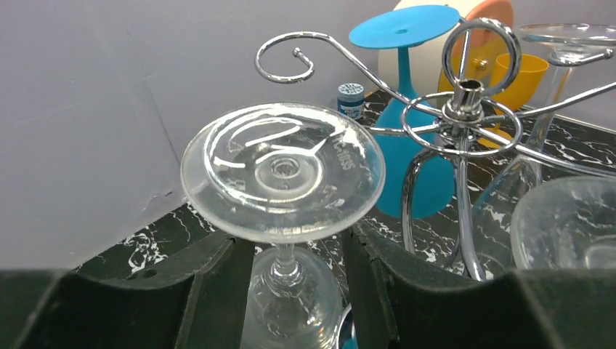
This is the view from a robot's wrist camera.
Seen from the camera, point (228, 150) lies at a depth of 11 cm.
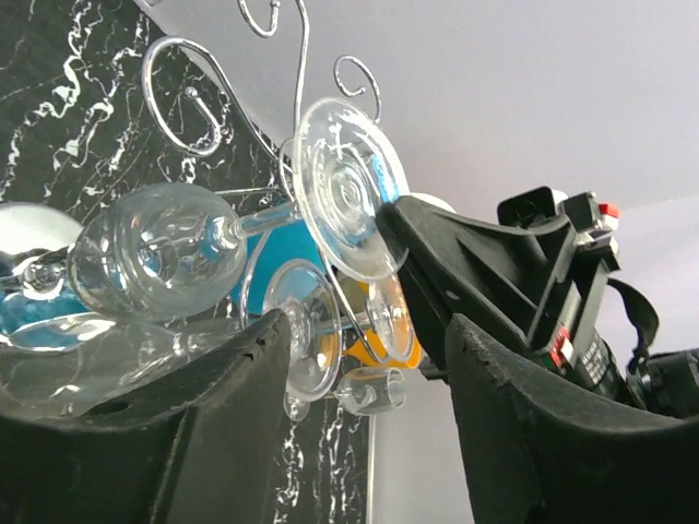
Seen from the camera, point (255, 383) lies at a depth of 11 cm.
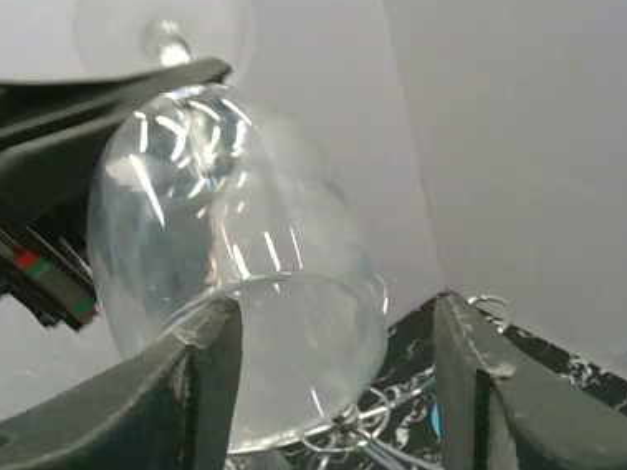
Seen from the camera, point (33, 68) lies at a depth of 72 cm.
